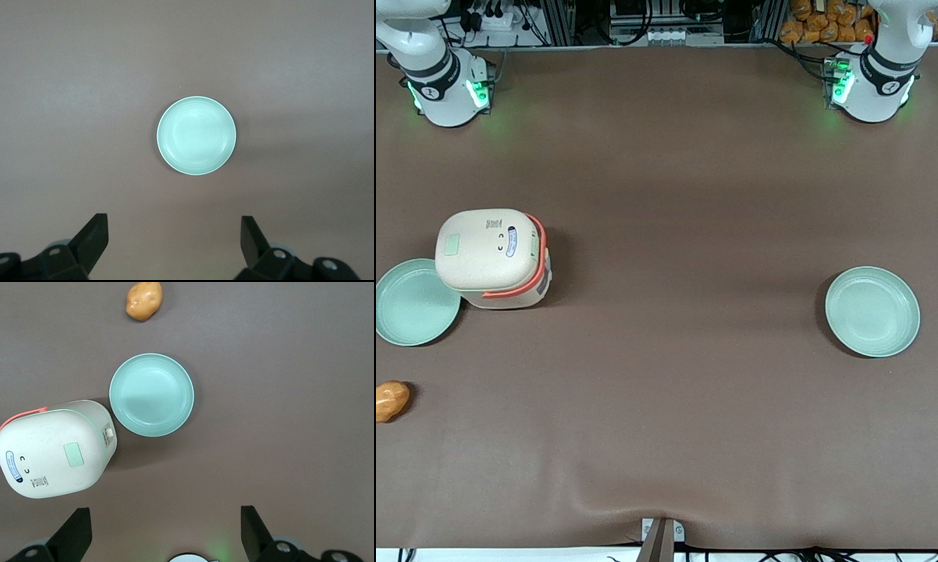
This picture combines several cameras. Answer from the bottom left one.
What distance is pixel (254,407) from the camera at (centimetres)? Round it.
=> 63 centimetres.
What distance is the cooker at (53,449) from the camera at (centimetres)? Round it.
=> 46 centimetres.
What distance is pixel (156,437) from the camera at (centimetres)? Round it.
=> 65 centimetres.
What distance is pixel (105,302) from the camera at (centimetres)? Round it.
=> 56 centimetres.
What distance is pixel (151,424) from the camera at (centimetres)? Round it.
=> 63 centimetres.
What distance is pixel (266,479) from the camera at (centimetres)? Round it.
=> 68 centimetres.
